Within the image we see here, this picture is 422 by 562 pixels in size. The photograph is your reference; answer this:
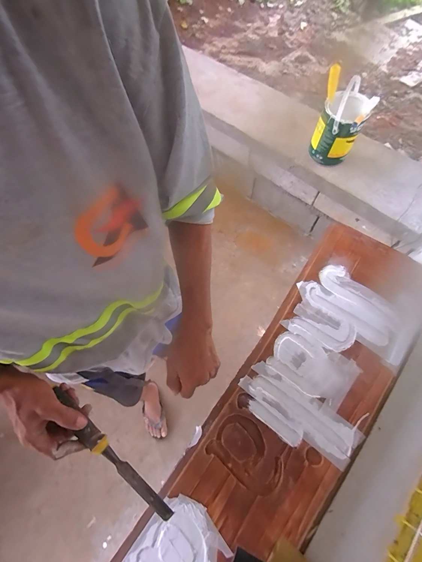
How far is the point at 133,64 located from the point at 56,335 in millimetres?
319

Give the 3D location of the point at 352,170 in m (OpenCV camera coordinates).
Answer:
(0.597, -0.467, 1.126)

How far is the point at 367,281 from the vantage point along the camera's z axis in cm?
57.2

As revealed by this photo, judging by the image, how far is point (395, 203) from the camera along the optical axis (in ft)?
3.36

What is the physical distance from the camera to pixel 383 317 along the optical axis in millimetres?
536

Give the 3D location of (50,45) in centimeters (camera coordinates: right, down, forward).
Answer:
(-9.6, -14.2, 16.0)

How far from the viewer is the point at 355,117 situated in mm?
940

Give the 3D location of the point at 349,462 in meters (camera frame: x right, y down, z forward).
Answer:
(0.238, 0.310, 0.457)

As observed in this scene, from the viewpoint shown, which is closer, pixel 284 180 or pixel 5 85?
pixel 5 85

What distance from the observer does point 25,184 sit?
195mm

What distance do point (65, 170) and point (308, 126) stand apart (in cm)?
135.1

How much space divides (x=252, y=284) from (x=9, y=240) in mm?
1319

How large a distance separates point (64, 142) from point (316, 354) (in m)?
0.52

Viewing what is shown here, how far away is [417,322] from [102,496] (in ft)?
4.33

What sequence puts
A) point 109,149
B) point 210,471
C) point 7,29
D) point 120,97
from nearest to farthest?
point 7,29
point 120,97
point 109,149
point 210,471

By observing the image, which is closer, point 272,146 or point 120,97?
point 120,97

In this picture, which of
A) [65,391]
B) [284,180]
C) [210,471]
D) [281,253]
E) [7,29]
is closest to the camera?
[7,29]

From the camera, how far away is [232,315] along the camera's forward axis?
4.657 ft

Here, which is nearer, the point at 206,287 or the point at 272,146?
the point at 206,287

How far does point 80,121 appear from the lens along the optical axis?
7.77 inches

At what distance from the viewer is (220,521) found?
0.44 m

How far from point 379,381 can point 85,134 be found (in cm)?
58.3

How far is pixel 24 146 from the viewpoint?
182mm
